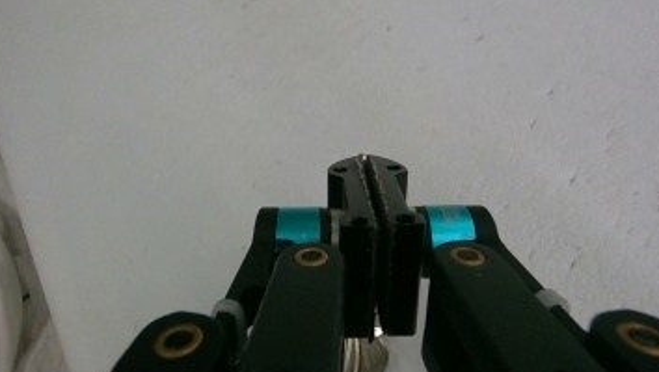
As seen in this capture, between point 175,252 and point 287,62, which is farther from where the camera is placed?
point 287,62

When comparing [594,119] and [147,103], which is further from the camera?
[147,103]

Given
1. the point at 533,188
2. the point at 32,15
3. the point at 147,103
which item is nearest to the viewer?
the point at 533,188

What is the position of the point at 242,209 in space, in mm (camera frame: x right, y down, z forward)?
(-36, 10, 170)

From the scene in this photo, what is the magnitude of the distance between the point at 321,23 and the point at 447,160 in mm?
104

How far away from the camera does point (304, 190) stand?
17.0 centimetres

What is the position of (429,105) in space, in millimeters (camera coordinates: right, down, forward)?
(44, -36, 180)

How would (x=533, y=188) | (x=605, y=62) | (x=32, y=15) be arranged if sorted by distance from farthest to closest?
(x=32, y=15) → (x=605, y=62) → (x=533, y=188)

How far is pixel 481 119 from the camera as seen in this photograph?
17.2cm

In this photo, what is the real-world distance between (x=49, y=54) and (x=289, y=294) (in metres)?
0.257

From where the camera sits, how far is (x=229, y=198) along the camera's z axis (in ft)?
0.569

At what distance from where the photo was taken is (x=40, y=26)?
25.0cm

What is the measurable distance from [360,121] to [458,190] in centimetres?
5.3

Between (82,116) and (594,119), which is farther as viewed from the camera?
(82,116)

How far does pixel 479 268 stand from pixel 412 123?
116 millimetres

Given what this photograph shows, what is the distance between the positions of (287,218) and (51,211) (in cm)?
15.2

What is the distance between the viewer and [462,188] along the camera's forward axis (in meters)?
0.160

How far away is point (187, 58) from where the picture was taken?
217 mm

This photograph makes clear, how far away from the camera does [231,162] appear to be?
0.182 meters

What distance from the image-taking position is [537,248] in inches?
5.72

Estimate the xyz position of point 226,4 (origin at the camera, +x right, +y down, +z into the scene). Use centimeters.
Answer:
(-6.0, -10.6, 23.2)

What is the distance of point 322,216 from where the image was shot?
0.091 metres
